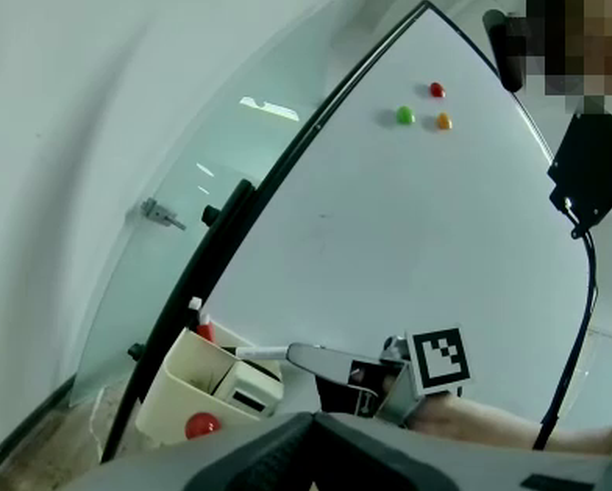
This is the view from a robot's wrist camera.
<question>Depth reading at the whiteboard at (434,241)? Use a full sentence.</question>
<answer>The depth of the whiteboard at (434,241) is 35cm.</answer>
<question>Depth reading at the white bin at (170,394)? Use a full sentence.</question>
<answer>The depth of the white bin at (170,394) is 16cm.</answer>
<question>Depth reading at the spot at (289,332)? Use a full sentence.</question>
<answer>The depth of the spot at (289,332) is 29cm.</answer>
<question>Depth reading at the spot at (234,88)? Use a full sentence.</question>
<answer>The depth of the spot at (234,88) is 98cm.</answer>
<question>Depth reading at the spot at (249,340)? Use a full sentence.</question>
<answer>The depth of the spot at (249,340) is 28cm.</answer>
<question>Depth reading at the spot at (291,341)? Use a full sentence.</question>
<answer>The depth of the spot at (291,341) is 29cm.</answer>
